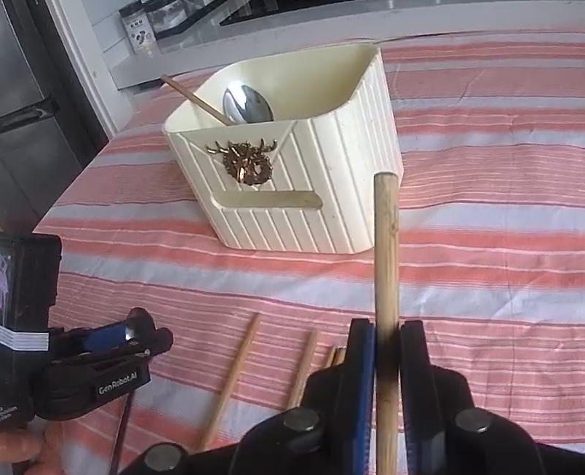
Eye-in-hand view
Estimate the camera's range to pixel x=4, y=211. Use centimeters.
143.5 cm.
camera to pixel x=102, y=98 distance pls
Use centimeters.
87.2 cm.
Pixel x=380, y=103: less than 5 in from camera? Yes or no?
No.
